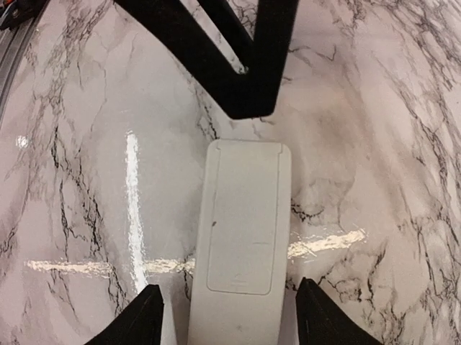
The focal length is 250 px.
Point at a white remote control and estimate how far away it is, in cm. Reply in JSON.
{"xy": [243, 228], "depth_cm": 9.1}
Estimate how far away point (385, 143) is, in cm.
11.9
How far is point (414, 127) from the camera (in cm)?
12.1
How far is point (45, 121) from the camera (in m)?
0.139
